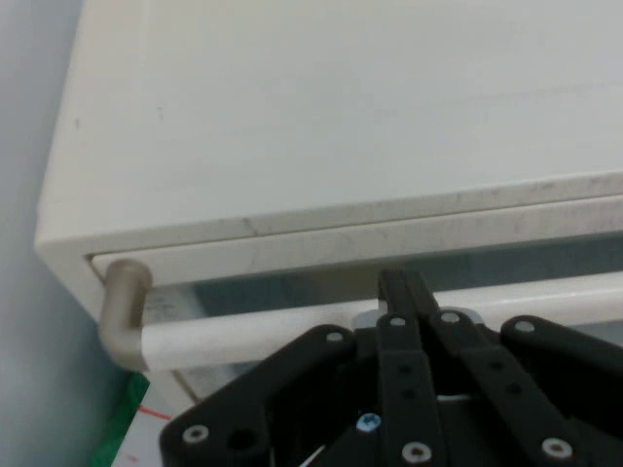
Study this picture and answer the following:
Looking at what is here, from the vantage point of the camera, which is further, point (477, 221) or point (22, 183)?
point (22, 183)

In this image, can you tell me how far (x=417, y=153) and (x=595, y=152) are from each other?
0.078m

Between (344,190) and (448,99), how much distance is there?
7.4cm

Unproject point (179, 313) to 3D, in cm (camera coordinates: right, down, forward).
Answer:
(-7.5, 4.6, 33.4)

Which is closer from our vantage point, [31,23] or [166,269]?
[166,269]

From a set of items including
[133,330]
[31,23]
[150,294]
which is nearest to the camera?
[133,330]

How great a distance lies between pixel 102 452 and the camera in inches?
29.39

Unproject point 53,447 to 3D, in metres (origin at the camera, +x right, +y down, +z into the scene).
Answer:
(-0.298, 0.247, 0.684)

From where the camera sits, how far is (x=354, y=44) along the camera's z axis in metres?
0.319

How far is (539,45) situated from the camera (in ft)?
1.000

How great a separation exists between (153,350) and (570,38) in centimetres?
25.7

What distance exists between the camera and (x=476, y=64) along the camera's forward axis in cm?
30.1

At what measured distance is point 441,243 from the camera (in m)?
0.285

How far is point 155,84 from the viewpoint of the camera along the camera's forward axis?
1.040ft

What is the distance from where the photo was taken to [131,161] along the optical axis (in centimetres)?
28.8

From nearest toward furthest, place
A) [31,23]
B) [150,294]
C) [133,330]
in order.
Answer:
[133,330]
[150,294]
[31,23]

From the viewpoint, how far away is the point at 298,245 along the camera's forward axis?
10.98 inches

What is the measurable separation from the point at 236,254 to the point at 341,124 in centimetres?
8.2

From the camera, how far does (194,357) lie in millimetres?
256

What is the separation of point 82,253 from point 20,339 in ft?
1.290

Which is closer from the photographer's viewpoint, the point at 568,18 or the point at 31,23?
the point at 568,18

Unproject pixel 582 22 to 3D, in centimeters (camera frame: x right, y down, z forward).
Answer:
(14.2, -11.0, 31.1)

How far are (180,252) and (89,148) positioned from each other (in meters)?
0.074
